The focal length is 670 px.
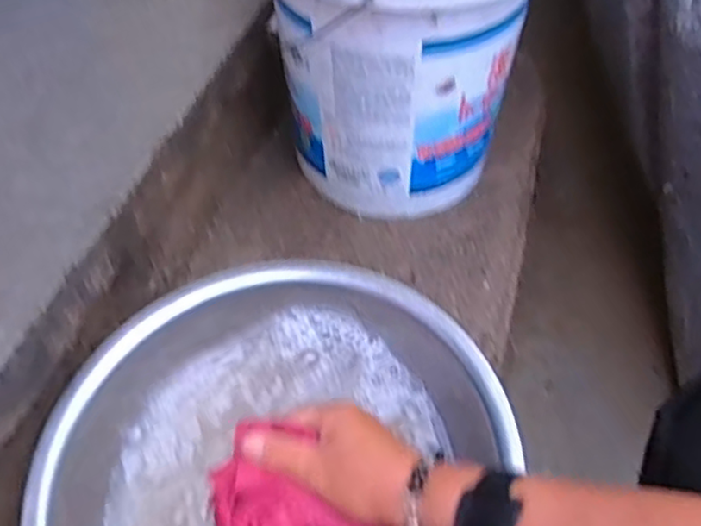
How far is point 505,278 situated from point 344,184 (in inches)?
8.88

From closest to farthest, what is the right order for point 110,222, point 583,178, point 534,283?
1. point 110,222
2. point 534,283
3. point 583,178

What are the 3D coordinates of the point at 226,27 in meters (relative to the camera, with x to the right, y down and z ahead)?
(-0.136, -0.259, 0.722)

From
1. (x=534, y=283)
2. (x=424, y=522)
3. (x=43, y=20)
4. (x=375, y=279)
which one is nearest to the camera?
(x=424, y=522)

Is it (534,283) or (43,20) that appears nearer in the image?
(43,20)

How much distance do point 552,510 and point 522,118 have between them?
670mm

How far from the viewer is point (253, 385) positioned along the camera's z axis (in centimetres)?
68.2

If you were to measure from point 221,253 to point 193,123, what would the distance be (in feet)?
0.607

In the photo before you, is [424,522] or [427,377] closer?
[424,522]

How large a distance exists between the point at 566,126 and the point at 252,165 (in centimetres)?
54.7

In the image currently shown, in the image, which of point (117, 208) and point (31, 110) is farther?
point (31, 110)

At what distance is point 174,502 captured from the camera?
62.8cm

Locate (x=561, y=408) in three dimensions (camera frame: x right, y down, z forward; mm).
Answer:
(268, 183, 862)

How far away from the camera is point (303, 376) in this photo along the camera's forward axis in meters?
0.684

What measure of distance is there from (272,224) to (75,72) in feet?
0.924

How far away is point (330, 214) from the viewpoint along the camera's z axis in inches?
33.69

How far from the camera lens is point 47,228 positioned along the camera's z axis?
22.45 inches

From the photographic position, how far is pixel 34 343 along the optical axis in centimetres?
52.9

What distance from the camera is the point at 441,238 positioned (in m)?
0.834

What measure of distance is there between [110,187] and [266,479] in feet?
0.991

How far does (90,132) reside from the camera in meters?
0.642

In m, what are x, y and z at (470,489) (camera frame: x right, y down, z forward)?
(0.070, 0.130, 0.398)

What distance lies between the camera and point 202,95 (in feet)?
2.226
